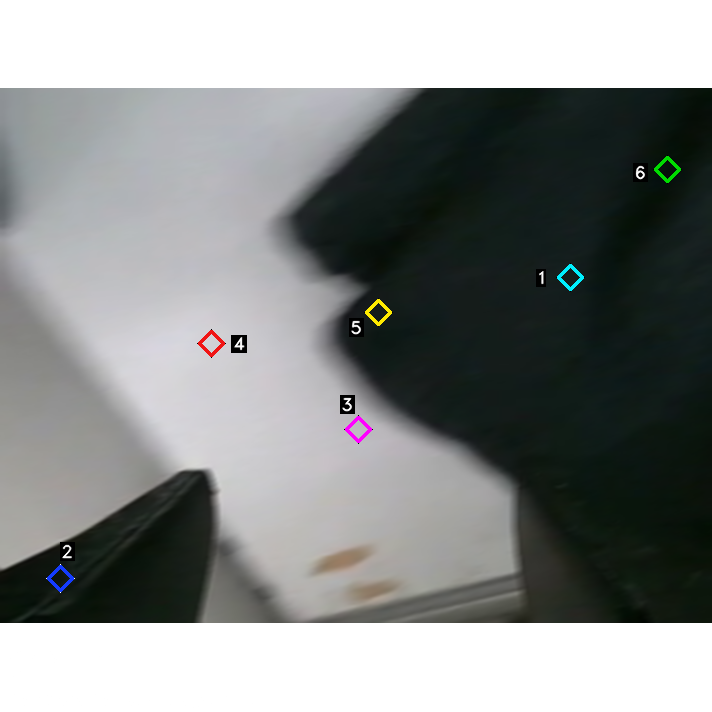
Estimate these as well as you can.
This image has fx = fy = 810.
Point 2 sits 93 millimeters from the camera.
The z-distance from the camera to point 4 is 298 millimeters.
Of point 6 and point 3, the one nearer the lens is point 6.
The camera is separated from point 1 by 211 millimeters.
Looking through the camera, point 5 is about 225 millimeters away.
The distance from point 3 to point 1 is 110 millimeters.
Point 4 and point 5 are 94 millimeters apart.
